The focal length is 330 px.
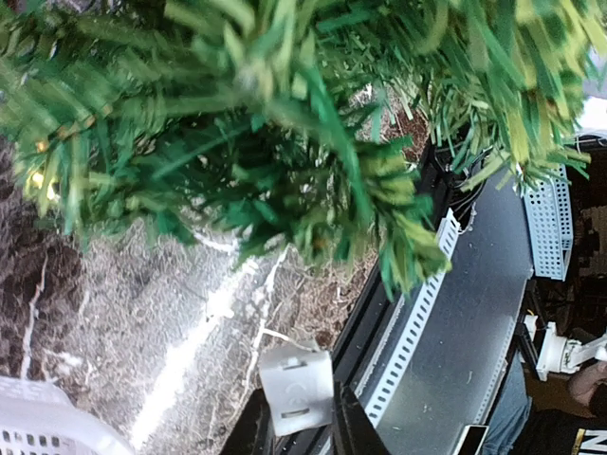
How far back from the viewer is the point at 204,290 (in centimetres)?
22.6

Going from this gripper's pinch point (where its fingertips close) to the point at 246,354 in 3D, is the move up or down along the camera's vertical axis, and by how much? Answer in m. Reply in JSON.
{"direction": "down", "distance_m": 0.045}

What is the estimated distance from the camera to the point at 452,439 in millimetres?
447

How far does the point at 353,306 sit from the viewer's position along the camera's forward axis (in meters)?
0.31

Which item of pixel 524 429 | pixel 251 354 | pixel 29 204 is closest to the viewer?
pixel 29 204

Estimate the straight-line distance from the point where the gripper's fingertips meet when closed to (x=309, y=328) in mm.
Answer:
188

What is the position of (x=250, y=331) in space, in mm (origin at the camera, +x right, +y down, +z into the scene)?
(-35, 80, 245)

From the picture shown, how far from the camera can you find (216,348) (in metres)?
0.23

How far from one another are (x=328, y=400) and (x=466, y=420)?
578 millimetres

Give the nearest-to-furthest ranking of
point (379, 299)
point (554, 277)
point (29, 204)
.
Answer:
point (29, 204) < point (379, 299) < point (554, 277)

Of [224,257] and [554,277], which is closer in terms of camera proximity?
[224,257]

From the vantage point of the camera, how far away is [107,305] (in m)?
0.19

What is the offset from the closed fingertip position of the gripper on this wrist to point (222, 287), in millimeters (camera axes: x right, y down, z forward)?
(-56, -11, 141)

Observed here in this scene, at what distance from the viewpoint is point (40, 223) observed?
0.533 feet

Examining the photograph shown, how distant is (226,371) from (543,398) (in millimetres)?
1090

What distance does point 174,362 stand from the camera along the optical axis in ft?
0.69

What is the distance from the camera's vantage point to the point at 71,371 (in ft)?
0.55

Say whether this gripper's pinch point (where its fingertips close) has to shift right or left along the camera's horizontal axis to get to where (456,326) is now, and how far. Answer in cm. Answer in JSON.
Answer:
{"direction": "right", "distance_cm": 23.4}

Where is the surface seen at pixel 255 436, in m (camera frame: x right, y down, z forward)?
(-0.009, 0.049, 0.066)

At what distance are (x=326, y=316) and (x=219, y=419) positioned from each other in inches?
5.17

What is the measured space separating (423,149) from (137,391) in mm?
395

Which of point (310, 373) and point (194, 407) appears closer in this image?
point (310, 373)

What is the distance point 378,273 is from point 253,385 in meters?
0.17

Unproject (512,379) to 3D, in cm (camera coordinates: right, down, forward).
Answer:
(57.4, 39.9, 66.4)

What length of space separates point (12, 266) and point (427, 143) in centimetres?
44.1

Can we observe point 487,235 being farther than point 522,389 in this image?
No

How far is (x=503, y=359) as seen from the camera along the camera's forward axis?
560 mm
